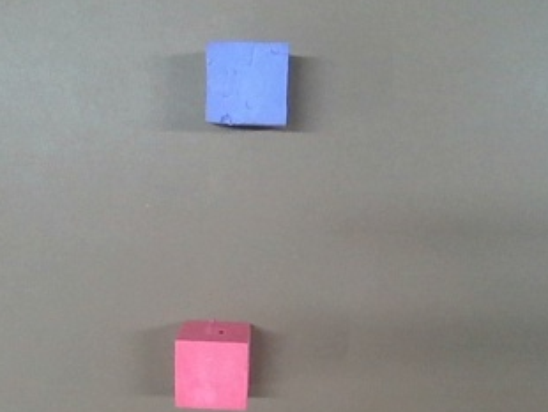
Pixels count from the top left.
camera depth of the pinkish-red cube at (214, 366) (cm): 54.8
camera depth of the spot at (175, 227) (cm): 59.7
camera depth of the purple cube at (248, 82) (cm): 52.8
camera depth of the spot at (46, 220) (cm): 59.6
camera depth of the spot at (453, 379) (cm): 61.1
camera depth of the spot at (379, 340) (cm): 60.7
